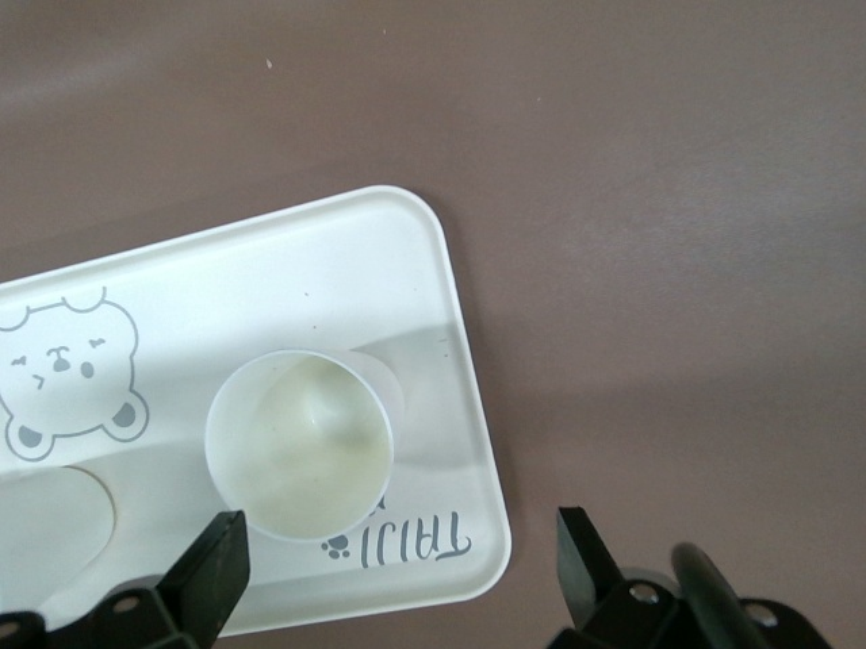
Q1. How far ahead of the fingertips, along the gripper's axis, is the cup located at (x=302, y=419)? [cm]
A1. 13 cm.

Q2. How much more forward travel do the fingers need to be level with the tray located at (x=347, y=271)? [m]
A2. 0.13 m.

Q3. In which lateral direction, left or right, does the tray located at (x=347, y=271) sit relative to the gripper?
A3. Left.

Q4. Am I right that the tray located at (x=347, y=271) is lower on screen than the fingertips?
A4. No.

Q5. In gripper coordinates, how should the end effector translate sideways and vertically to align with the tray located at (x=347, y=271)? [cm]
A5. 4 cm left, 8 cm up.

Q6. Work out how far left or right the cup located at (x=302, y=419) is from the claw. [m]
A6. 0.06 m left.

